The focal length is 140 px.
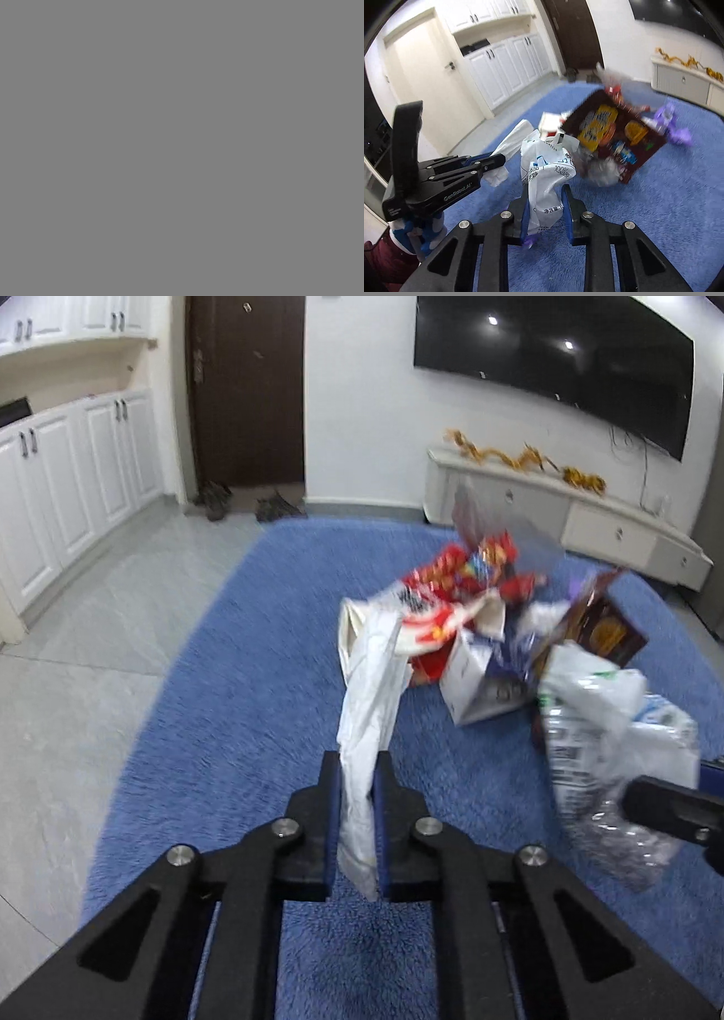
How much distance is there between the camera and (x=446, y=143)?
1464mm

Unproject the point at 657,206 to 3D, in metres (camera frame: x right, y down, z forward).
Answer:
(0.131, 0.063, 0.117)

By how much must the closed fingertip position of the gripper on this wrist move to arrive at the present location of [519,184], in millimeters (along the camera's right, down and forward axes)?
(-43, 11, 75)

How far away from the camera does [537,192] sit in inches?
4.03

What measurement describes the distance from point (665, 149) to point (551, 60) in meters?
2.600

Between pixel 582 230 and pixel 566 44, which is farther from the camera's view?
pixel 566 44

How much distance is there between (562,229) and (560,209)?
0.057m

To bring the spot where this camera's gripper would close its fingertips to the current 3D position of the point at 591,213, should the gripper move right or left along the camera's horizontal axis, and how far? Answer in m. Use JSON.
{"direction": "right", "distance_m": 0.027}

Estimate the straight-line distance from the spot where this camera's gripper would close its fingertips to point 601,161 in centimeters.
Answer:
6.5

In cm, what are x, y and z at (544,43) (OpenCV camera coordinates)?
(-4.1, -194.7, 189.4)

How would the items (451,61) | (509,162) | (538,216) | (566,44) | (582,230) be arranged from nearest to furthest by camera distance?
(582,230), (538,216), (509,162), (451,61), (566,44)

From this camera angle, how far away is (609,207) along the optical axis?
141 millimetres

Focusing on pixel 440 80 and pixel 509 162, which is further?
pixel 440 80

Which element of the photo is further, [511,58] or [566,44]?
[566,44]

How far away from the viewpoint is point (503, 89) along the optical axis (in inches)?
68.27

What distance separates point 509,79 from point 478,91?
0.504 m

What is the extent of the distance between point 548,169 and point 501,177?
9.6 cm

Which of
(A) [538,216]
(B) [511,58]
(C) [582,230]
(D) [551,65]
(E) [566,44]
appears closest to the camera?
(C) [582,230]

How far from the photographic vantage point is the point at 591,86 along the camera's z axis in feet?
1.225

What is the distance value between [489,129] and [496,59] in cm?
96.5

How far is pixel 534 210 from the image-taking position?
3.95 inches

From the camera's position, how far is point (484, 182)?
0.229 m

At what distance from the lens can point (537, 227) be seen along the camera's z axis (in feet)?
0.345

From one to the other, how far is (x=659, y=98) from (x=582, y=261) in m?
0.384

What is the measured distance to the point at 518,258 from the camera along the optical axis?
12.7cm

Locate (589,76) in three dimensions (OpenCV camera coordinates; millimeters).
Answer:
(524, -951, 1473)

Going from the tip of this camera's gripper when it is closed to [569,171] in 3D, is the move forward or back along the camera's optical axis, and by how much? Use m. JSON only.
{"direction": "back", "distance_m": 0.022}
